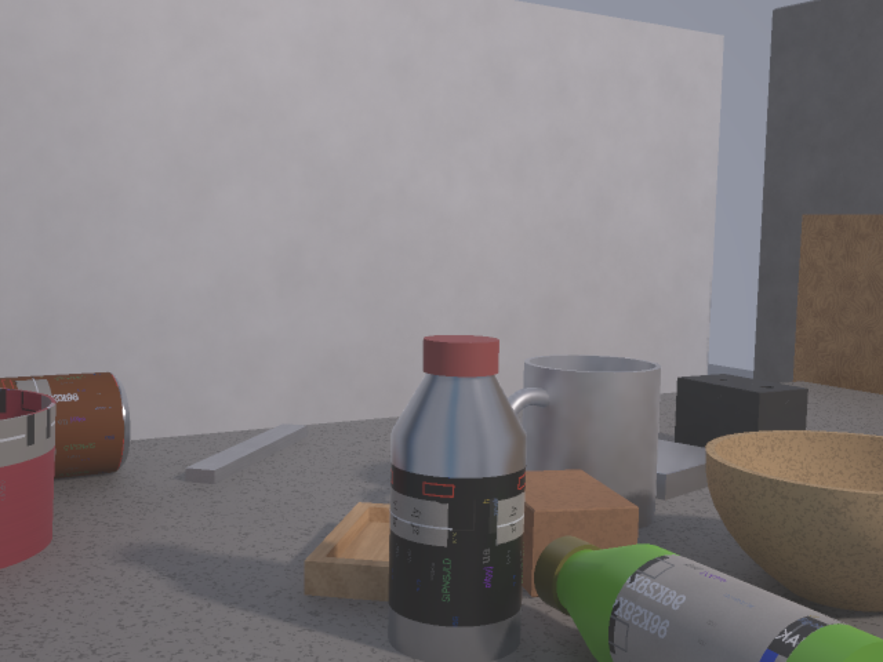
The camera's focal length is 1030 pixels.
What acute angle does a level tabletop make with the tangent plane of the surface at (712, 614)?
39 deg
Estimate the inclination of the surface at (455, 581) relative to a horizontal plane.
90 deg
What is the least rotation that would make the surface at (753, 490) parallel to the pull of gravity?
4 deg
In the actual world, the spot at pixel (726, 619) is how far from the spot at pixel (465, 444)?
110 mm
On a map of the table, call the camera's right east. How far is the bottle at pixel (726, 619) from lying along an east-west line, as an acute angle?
60 deg
